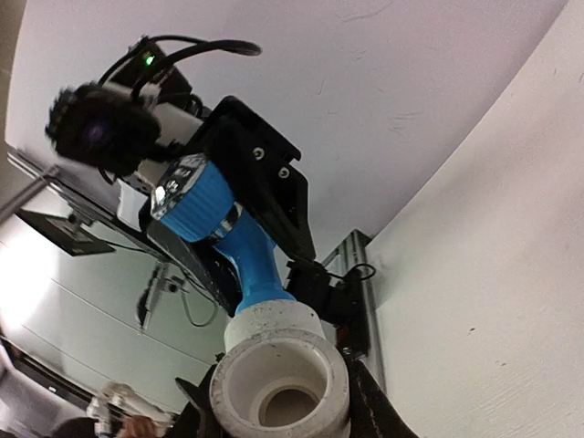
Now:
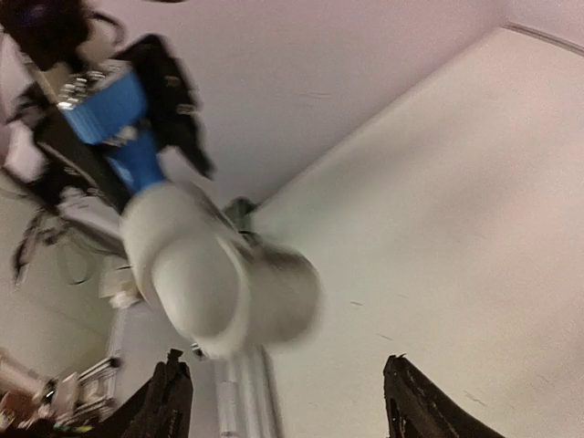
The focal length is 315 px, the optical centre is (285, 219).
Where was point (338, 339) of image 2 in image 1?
[455, 369]
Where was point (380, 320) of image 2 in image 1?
[495, 346]
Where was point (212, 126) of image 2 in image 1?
[315, 166]
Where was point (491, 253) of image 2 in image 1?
out of view
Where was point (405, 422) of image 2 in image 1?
on the gripper
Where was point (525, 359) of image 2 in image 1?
out of view
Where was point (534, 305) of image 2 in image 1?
out of view
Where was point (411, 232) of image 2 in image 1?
[523, 247]
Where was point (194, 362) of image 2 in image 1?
hidden
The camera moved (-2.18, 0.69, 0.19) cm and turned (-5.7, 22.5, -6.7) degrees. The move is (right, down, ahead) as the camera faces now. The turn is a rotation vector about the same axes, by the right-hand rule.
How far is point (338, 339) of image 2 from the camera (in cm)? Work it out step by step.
Match in image 1: (455, 369)
Lens distortion: too large to triangulate
Depth ≈ 37.7 cm
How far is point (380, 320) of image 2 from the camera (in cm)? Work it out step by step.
Match in image 1: (495, 346)
Lens distortion: too large to triangulate
Depth ≈ 35.6 cm
